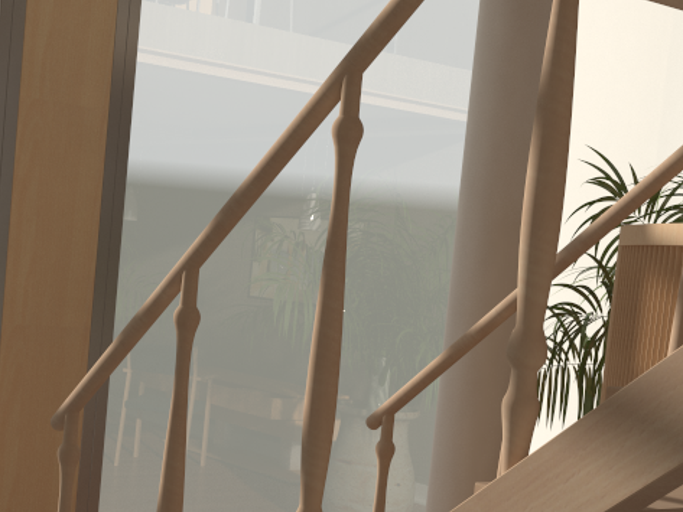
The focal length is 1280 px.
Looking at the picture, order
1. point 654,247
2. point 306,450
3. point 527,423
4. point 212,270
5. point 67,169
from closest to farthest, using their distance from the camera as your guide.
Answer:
point 527,423
point 306,450
point 654,247
point 67,169
point 212,270

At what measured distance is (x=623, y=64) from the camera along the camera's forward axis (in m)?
6.49

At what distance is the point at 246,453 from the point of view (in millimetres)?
5162

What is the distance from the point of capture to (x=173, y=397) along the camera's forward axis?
2403mm

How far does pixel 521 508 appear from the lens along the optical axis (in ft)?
5.62

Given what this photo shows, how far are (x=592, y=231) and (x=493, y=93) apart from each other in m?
0.74

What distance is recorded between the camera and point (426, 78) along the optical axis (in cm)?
567

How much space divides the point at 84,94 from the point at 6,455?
4.36 feet

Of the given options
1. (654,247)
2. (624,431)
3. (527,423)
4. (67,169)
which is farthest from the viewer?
(67,169)

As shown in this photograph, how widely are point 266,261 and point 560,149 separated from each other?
3.48 metres

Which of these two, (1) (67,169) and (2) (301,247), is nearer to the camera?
(1) (67,169)

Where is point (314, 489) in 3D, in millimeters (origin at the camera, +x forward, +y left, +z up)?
(2074, 44, -381)

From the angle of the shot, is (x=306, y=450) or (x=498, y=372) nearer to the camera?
(x=306, y=450)

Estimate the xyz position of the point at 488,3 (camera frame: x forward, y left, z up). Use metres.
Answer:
(3.52, -0.38, 0.66)

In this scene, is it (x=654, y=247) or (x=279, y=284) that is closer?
(x=654, y=247)

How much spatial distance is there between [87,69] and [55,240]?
62 centimetres

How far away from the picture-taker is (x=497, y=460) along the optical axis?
3.49 meters

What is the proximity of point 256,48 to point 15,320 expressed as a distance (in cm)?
147

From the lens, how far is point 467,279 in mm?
3490

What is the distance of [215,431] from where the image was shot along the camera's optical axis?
16.6 ft

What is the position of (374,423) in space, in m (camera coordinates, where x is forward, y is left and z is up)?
(3.35, -0.09, -0.44)

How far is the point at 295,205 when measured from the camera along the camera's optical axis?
525 cm

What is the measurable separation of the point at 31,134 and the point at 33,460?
1174 mm
